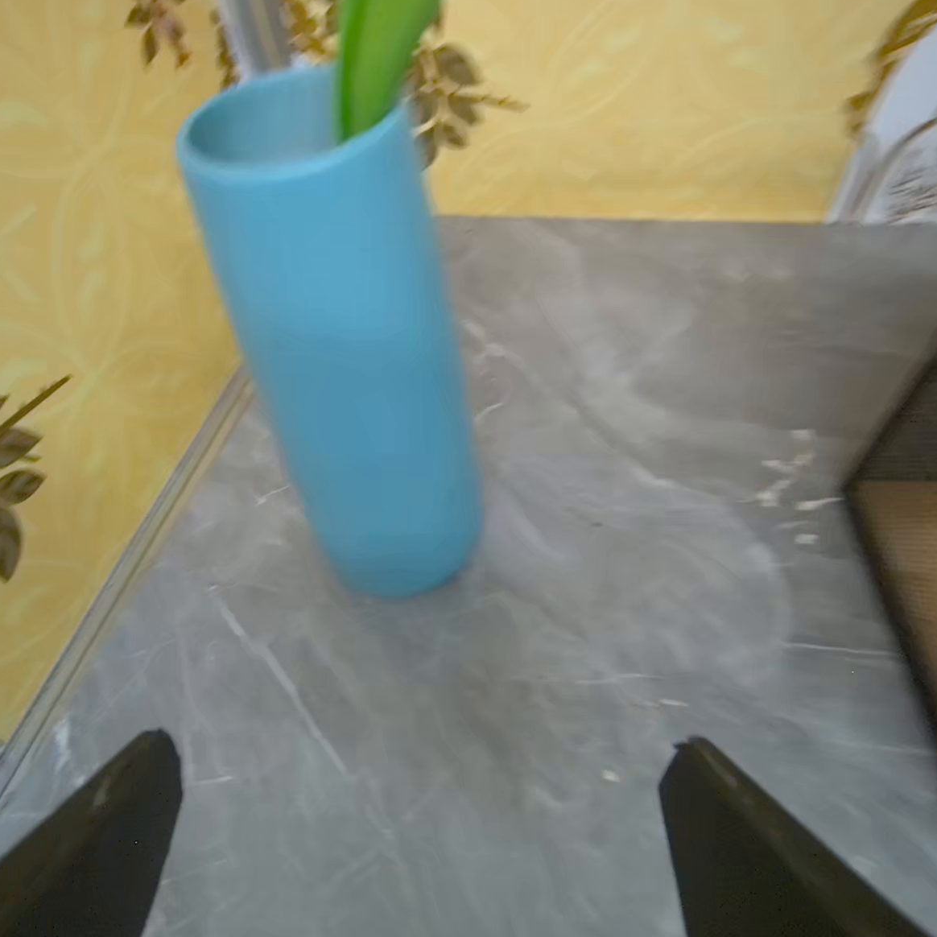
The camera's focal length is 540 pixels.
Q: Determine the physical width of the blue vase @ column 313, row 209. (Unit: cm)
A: 7.9
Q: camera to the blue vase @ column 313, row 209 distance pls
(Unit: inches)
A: 6.3
